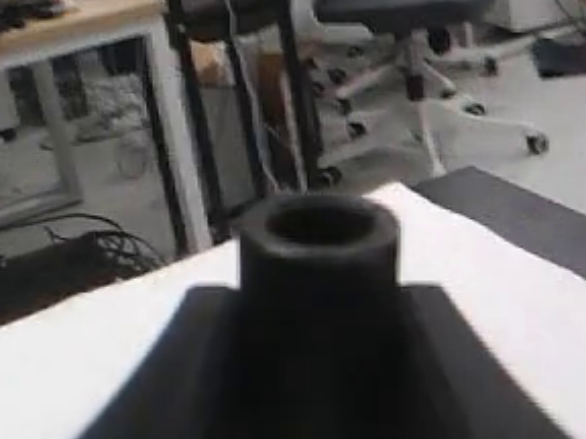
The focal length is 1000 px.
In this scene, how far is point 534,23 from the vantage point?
3.627 m

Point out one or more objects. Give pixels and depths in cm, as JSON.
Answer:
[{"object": "black sleeve", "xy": [314, 332], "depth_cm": 10.5}]

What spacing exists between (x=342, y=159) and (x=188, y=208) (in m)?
0.969

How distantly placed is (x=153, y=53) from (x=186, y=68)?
0.853 ft

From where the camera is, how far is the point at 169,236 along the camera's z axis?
2665 mm

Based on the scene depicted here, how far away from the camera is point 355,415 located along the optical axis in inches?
4.31

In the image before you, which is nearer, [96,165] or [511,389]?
[511,389]

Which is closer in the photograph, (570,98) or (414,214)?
(414,214)

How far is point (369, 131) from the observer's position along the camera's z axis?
307.4 cm

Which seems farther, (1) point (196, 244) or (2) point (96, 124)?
(2) point (96, 124)

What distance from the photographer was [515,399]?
0.092 meters

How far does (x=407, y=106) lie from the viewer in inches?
120.35

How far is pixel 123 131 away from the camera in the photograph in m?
3.564

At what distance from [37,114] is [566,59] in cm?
189.2

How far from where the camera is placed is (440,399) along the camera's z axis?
3.65 inches

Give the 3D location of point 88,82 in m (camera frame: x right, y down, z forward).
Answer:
(-0.748, -0.500, 3.619)

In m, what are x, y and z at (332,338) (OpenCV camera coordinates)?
(0.004, 0.012, 0.105)

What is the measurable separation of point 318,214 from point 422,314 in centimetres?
1.6
